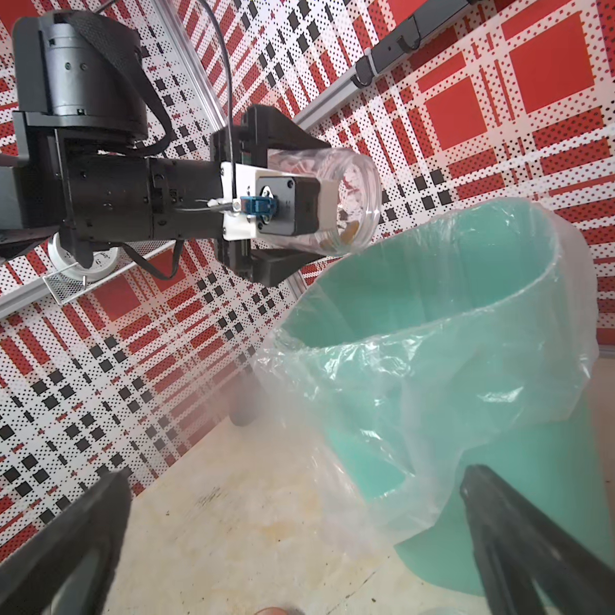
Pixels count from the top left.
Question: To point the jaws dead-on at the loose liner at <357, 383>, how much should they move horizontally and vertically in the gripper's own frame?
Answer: right 37 mm, down 42 mm

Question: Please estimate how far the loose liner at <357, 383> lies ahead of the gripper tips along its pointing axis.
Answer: about 100 mm

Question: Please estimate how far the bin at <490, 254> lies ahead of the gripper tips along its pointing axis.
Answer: about 247 mm

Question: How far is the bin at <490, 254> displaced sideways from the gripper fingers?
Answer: right 183 mm

